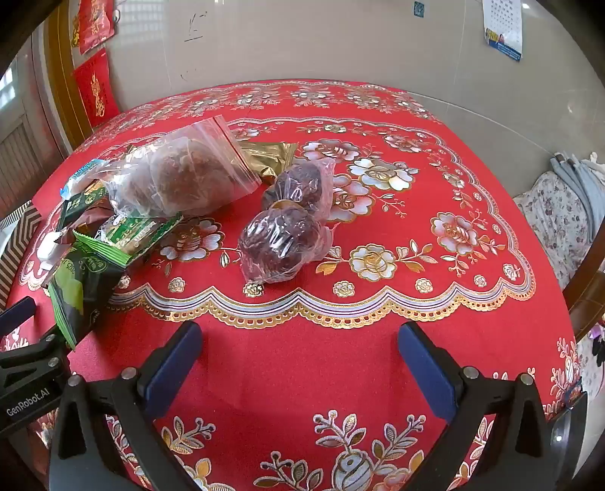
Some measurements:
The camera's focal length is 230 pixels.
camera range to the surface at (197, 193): 12.6 cm
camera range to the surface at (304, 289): 12.8 cm
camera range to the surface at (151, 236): 12.8 cm
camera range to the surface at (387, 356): 10.5 cm
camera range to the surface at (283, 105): 30.9 cm
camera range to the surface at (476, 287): 12.5 cm
